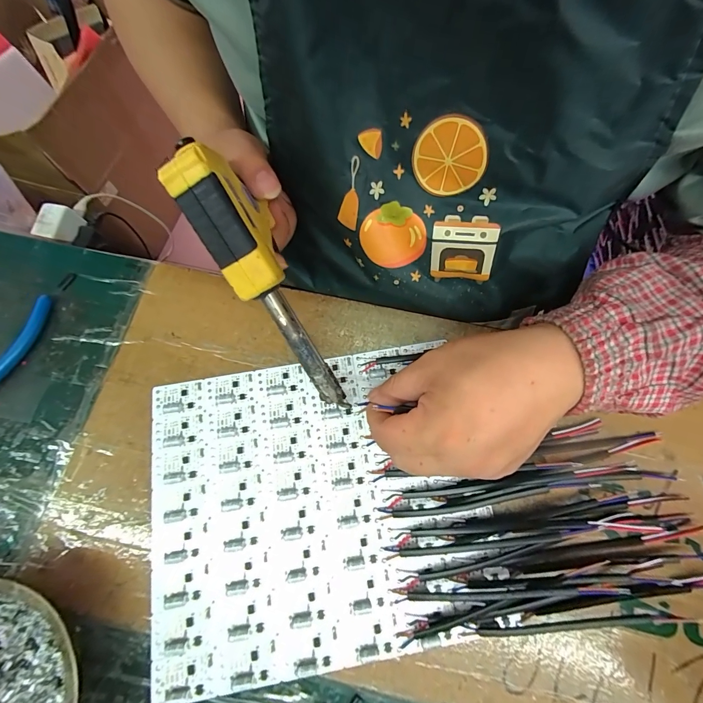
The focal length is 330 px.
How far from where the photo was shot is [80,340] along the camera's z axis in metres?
0.273

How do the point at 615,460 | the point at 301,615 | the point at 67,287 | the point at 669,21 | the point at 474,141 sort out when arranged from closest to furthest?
the point at 669,21 → the point at 474,141 → the point at 301,615 → the point at 615,460 → the point at 67,287

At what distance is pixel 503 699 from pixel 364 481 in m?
0.154

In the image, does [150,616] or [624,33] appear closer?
[624,33]

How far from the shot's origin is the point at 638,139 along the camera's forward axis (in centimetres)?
16.8

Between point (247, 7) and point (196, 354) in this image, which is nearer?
point (247, 7)

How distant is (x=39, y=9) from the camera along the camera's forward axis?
831 millimetres

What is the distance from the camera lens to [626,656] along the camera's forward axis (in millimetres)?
215

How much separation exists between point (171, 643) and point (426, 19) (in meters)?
0.388

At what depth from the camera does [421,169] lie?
21.5cm

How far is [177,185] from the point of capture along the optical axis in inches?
6.75

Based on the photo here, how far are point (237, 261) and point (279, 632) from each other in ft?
0.780

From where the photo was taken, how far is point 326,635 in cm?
21.3

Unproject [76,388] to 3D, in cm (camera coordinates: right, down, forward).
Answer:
(-22.3, 3.0, 26.4)

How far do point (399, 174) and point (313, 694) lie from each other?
0.344 metres

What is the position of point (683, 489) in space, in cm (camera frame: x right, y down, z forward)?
(24.5, 10.2, 24.0)

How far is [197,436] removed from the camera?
0.818 ft

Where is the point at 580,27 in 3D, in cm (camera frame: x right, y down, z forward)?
(9.9, -14.0, 14.1)

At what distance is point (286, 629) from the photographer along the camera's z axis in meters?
0.214

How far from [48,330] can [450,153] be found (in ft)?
1.128

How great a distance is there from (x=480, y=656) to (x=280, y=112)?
1.272 ft

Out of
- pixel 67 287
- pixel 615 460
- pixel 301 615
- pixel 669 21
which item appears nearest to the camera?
pixel 669 21

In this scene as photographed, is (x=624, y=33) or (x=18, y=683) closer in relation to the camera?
(x=624, y=33)
